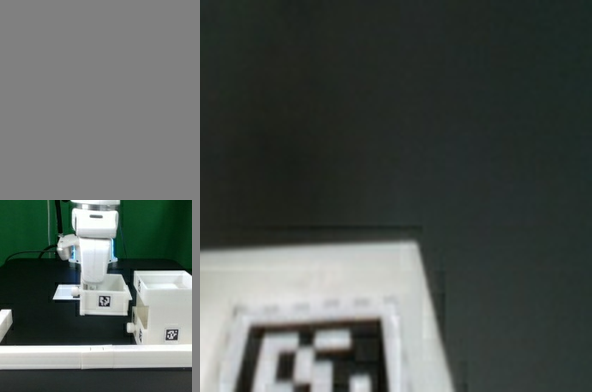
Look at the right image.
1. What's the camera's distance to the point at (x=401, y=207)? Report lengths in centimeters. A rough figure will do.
16 centimeters or so.
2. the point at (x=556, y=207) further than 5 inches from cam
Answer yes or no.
yes
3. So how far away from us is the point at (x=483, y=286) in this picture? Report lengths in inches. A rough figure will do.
About 7 inches.
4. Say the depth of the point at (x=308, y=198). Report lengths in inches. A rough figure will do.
6 inches.
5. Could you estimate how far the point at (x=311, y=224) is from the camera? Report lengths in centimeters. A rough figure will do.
The point at (x=311, y=224) sits about 15 centimeters away.
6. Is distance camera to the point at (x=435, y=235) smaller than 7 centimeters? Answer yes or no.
no
